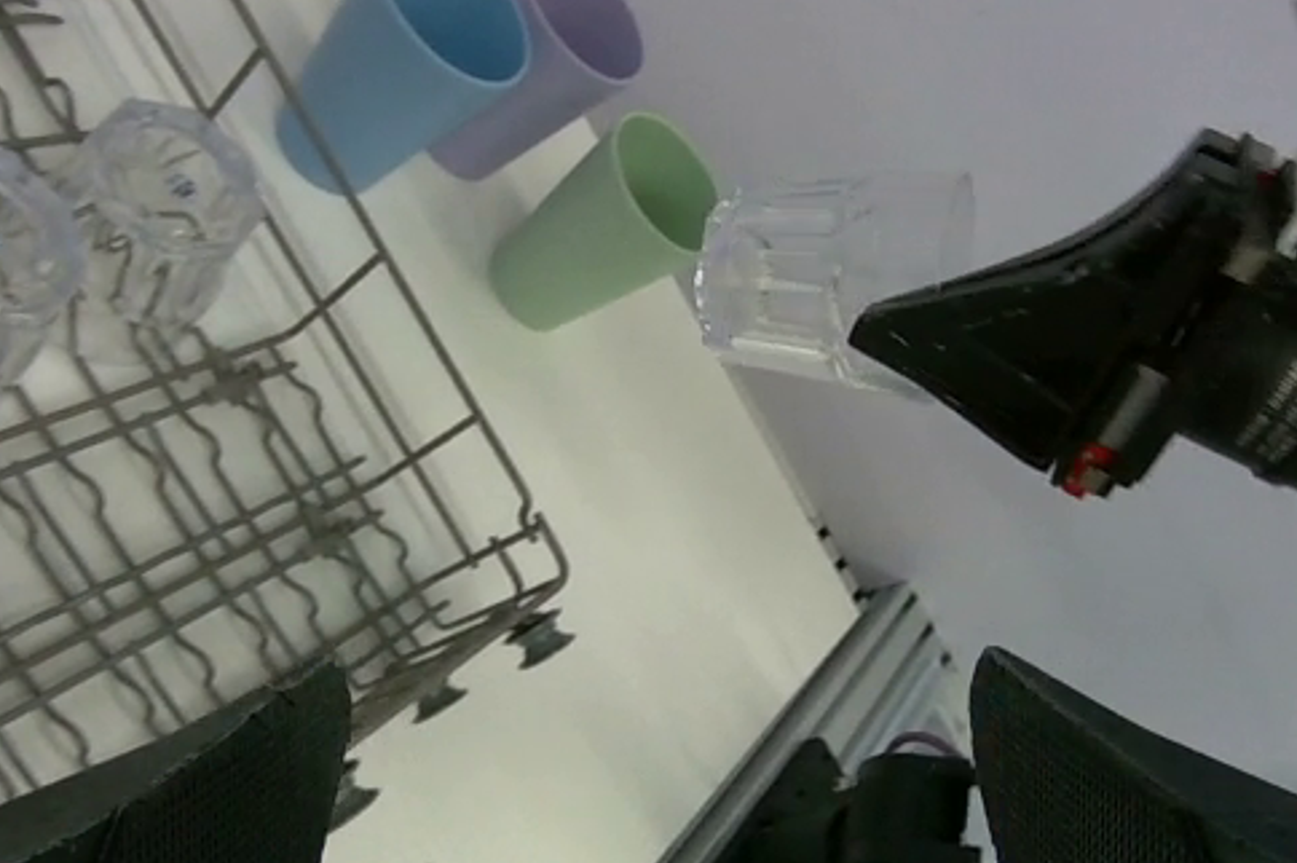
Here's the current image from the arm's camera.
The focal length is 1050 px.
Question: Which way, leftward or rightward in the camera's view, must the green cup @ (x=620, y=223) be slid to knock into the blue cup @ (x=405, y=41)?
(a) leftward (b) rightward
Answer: a

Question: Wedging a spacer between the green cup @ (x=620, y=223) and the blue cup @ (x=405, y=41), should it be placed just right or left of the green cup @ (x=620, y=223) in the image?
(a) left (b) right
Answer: a

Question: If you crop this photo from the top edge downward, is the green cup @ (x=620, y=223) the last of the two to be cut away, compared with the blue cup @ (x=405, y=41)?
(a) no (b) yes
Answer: b

